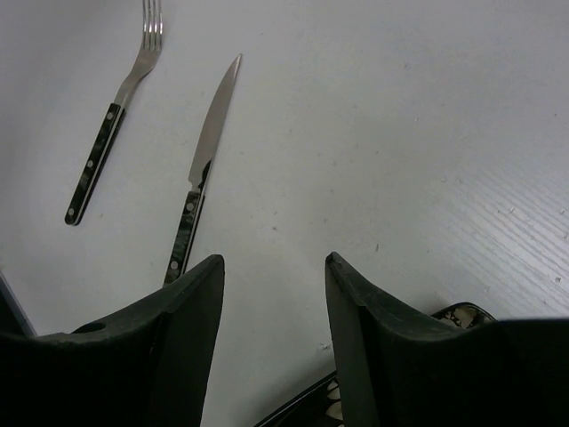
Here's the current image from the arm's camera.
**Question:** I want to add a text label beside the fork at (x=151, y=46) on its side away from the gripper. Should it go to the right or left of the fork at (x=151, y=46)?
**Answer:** left

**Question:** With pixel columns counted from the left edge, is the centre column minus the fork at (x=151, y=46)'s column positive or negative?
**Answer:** positive

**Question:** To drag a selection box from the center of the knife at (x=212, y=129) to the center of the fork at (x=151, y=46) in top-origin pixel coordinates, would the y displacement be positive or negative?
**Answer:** negative

